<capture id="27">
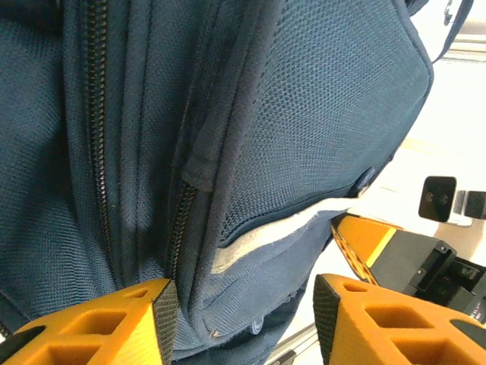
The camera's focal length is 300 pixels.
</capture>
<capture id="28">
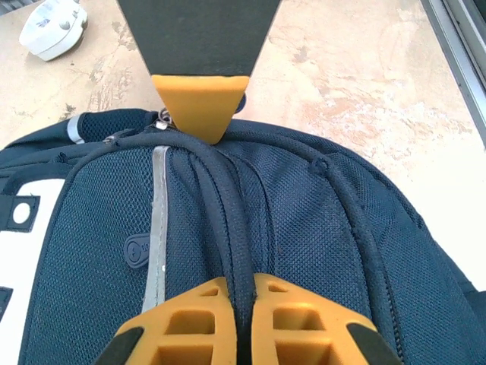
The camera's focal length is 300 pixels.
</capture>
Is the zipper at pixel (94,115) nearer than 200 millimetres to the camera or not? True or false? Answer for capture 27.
true

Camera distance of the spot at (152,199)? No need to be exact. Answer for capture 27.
The spot at (152,199) sits about 93 millimetres away.

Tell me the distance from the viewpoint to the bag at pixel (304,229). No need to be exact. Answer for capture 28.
Estimated at 105 millimetres.

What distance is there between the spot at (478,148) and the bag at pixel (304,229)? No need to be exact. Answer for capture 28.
Looks like 197 millimetres.

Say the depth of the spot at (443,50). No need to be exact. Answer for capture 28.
The spot at (443,50) sits about 264 millimetres away.

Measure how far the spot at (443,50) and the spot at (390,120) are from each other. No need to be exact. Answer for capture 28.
Best guess: 88 millimetres.

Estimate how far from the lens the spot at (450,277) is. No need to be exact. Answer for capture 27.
Estimated at 227 millimetres.

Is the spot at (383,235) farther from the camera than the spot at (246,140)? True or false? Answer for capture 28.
false

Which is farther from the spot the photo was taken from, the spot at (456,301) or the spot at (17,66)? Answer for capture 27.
The farther one is the spot at (456,301).

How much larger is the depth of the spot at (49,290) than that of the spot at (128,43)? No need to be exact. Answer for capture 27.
25 millimetres.

